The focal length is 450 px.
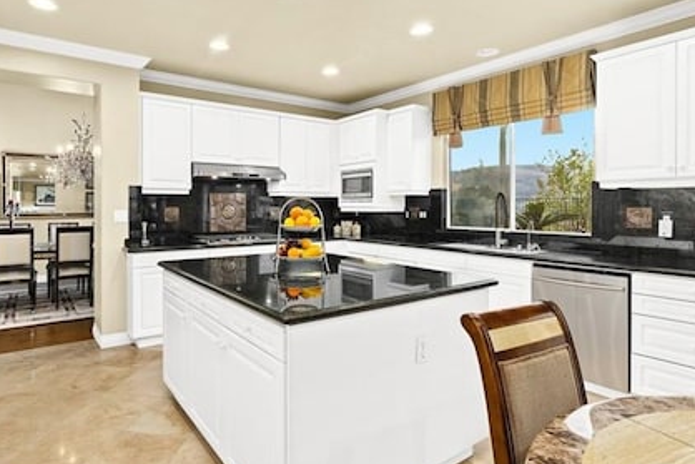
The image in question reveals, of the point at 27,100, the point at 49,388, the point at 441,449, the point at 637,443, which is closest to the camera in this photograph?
the point at 637,443

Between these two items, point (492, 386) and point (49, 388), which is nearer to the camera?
point (492, 386)

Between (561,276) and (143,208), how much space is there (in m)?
3.67

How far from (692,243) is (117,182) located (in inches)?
175

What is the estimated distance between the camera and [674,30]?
10.6 ft

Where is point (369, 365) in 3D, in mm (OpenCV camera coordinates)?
(75, 517, 1835)

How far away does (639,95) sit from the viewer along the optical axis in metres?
3.15

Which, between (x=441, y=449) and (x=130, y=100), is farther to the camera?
(x=130, y=100)

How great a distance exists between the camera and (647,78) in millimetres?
3107

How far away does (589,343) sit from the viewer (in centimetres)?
320

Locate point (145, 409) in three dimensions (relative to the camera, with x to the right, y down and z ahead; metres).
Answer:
(-1.25, 1.08, 2.72)

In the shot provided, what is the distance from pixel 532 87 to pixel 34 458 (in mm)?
4411

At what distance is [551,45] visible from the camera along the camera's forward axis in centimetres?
384

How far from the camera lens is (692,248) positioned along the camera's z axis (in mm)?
3286

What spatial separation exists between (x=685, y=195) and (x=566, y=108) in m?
1.06

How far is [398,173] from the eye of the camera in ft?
16.7

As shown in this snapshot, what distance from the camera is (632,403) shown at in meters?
1.20

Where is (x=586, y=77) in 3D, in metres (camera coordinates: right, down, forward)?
(1.86, -1.24, 3.68)

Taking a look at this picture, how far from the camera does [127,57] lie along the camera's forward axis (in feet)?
12.3

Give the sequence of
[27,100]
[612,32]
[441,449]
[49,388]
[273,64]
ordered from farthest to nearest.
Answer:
[27,100] → [273,64] → [612,32] → [49,388] → [441,449]

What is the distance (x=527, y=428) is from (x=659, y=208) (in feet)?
9.61

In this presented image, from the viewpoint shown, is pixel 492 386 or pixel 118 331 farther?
pixel 118 331

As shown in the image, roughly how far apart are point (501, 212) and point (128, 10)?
3.62 m
